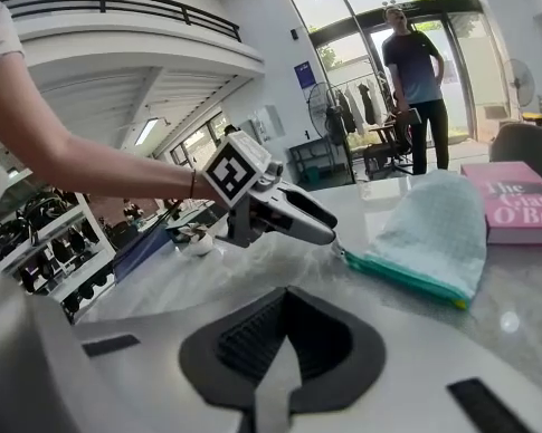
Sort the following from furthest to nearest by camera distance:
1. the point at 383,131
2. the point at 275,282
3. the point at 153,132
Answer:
the point at 153,132, the point at 383,131, the point at 275,282

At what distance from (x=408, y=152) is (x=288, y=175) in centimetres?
198.6

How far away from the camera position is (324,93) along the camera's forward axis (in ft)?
7.727

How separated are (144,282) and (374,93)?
3198 mm

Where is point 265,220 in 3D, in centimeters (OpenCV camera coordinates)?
(-0.8, 0.5, 23.1)

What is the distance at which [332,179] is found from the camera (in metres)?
2.589

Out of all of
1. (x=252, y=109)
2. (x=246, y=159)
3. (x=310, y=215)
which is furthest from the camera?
(x=252, y=109)

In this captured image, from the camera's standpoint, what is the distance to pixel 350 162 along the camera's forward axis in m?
1.953

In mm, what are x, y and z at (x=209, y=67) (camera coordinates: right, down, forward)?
(-941, -2123, 1851)

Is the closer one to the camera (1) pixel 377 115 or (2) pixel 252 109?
(1) pixel 377 115

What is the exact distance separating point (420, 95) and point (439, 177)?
1510 millimetres

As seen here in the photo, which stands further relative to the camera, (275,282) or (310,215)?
(275,282)

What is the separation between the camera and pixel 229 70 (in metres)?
2.159

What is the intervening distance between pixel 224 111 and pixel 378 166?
347.3cm

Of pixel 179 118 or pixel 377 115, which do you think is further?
pixel 179 118

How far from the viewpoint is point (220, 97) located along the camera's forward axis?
3195 mm

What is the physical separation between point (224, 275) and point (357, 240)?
10.09 inches

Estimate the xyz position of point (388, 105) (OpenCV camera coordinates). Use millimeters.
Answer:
(1865, -1772, 1985)

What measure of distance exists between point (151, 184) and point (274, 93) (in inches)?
135.84

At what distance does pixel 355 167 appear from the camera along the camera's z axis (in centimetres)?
278.7

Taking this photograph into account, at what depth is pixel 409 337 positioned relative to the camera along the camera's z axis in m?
0.109

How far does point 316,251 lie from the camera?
0.278 m

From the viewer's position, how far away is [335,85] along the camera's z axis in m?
2.357
